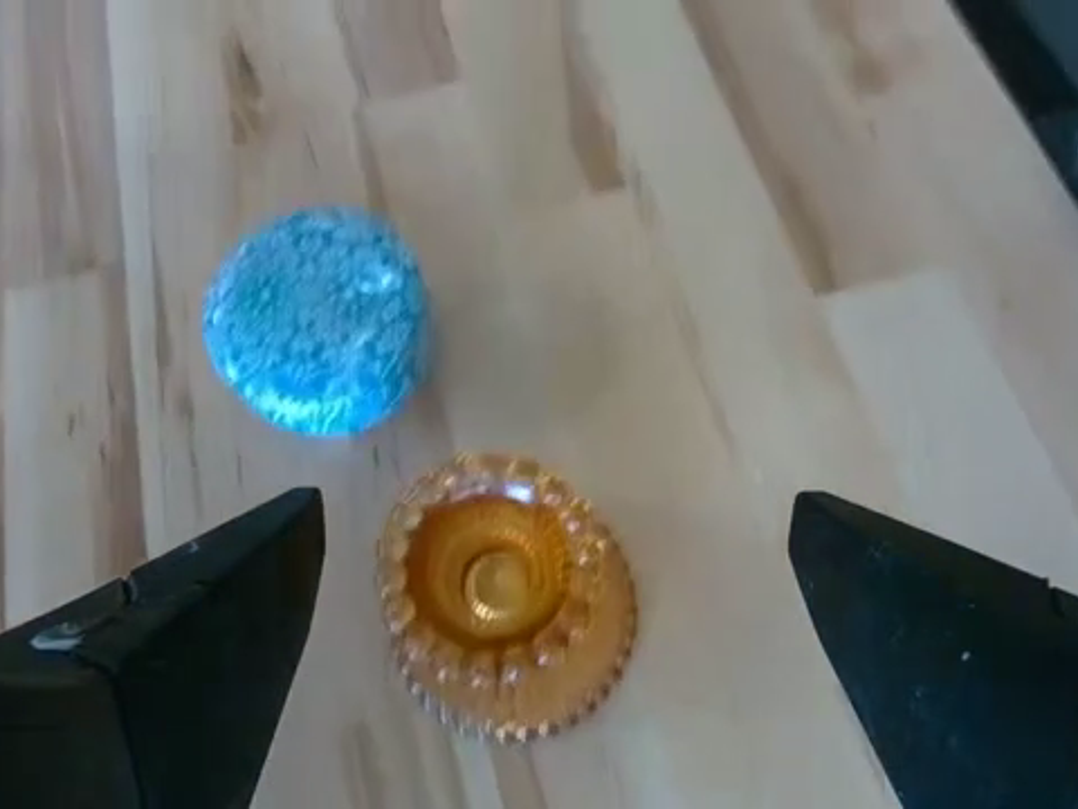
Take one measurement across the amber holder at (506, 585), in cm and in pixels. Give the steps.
Physical size ≈ 7.6 cm
Edges: (440, 470), (568, 725)
Size in pixels = √((568 − 440)² + (725 − 470)²) = 285 px
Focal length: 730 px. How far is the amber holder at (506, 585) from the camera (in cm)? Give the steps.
Distance from the camera = focal length × physical size / size in pixels = 730 × 7.6 / 285 = 19.5 cm
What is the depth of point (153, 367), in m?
0.24
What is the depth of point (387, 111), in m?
0.27
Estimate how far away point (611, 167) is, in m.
0.26
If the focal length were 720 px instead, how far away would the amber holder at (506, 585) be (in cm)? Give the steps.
Distance from the camera = focal length × physical size / size in pixels = 720 × 7.6 / 285 = 19.2 cm
